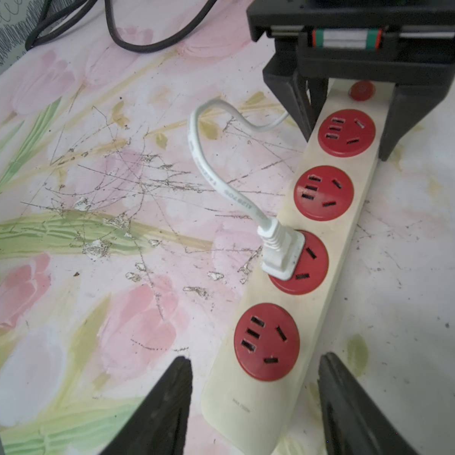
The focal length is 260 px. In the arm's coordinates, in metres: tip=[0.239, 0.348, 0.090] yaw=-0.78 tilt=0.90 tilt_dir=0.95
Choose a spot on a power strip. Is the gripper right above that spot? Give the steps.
Power strip: at (321, 226)
Going straight down, the gripper lands at: (270, 363)
Offset right in the picture ~ 0.033 m
Offset up in the picture ~ 0.072 m
Picture right, in the arm's axes = (cos(yaw), sin(yaw)) = (cos(-0.78), sin(-0.78)) = (0.711, -0.703)
Picture up, in the arm's axes = (-sin(yaw), cos(yaw)) = (0.703, 0.711)
Move = offset right * picture right + offset up * picture up = 0.033 * (0.711, -0.703) + 0.072 * (0.703, 0.711) = (0.074, 0.028) m
New position = tip + move = (0.239, 0.348) + (0.074, 0.028) = (0.313, 0.376) m
Length of the move = sqrt(0.074**2 + 0.028**2) = 0.079 m
Lined up (within 0.02 m)? 0.079 >= 0.02, so no
